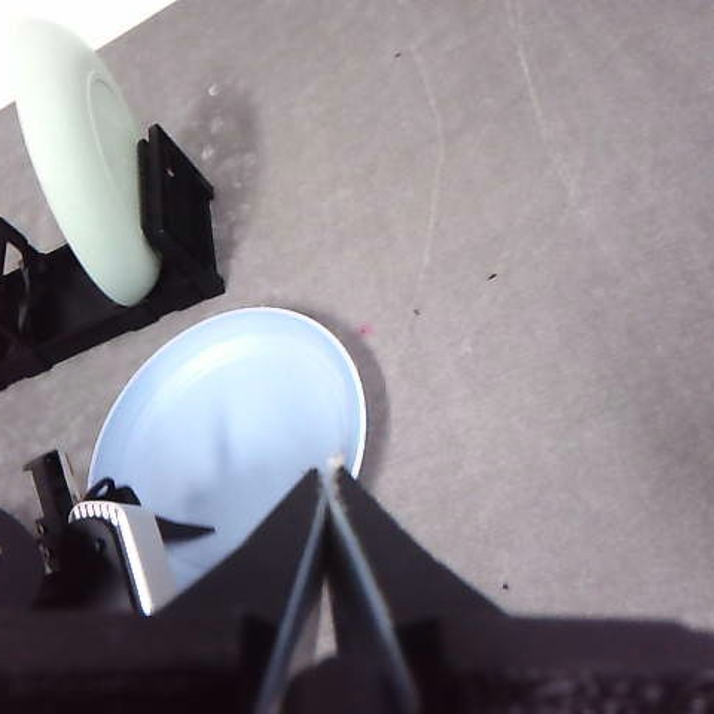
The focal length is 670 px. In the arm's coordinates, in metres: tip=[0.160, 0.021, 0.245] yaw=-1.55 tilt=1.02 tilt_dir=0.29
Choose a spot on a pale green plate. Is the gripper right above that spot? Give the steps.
Pale green plate: pixel (81, 156)
Spot straight below the gripper: (524, 671)
Error right in the image ≈ -0.188 m
Error up in the image ≈ 0.263 m
Image right, in the arm's axes = (cos(yaw), sin(yaw)) = (cos(-1.55), sin(-1.55)) = (0.021, -1.000)
Image up, in the arm's axes = (-sin(yaw), cos(yaw)) = (1.000, 0.021)
Move = error right × image right + error up × image up = -0.188 × (0.021, -1.000) + 0.263 × (1.000, 0.021) = (0.259, 0.194) m
New position = tip + move = (0.160, 0.021) + (0.259, 0.194) = (0.419, 0.215) m
Length of the move = √(0.259² + 0.194²) = 0.324 m
Lined up (within 0.02 m)? 0.324 ≥ 0.02, so no
